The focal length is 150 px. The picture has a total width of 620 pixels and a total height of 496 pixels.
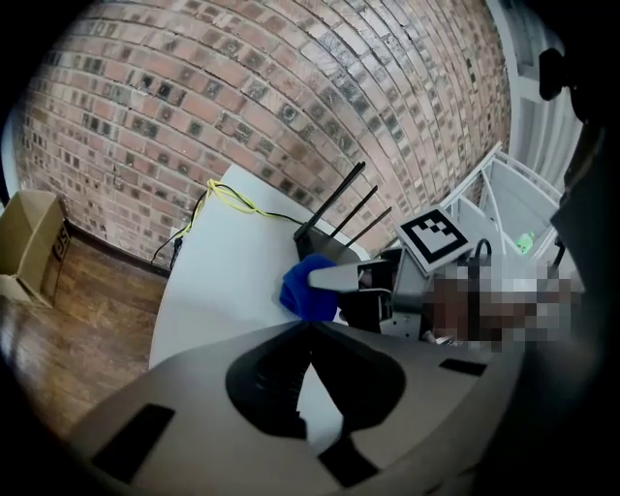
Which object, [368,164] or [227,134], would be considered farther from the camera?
[368,164]

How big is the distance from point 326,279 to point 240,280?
113 mm

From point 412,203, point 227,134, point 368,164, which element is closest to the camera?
point 227,134

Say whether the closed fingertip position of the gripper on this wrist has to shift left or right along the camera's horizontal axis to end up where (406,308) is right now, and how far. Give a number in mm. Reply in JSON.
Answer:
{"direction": "right", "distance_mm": 80}

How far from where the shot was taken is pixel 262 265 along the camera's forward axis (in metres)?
0.225

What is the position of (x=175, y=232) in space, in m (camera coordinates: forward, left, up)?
(0.483, 0.552, 0.053)

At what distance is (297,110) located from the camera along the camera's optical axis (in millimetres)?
331

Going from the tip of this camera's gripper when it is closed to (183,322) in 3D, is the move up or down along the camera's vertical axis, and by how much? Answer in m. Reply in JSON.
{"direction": "down", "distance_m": 0.020}

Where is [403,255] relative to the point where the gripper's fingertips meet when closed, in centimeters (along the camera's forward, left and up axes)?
(1.4, -8.2, 4.4)

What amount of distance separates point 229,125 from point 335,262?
471 mm

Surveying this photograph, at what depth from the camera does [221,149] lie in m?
0.354

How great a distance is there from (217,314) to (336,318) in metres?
0.213

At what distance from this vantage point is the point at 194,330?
10.7 cm

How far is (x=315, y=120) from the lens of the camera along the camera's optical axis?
1.181 feet

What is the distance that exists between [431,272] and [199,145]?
0.578 metres

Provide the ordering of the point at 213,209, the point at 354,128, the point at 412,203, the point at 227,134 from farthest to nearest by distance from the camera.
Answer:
the point at 412,203, the point at 354,128, the point at 227,134, the point at 213,209

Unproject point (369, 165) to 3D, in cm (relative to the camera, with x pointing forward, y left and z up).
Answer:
(50.0, -23.5, 30.9)

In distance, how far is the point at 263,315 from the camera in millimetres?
173

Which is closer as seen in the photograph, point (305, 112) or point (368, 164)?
point (305, 112)

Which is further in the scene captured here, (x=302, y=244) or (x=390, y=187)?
(x=390, y=187)

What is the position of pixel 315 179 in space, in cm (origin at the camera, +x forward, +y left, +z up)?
(50.2, -2.4, 23.6)

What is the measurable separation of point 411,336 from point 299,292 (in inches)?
5.28

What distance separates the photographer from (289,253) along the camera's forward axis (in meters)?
0.299

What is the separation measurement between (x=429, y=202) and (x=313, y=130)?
2.642ft

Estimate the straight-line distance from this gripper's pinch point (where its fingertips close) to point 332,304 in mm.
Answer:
80

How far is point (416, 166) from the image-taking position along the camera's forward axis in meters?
0.533

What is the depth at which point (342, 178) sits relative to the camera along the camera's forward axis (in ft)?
1.710
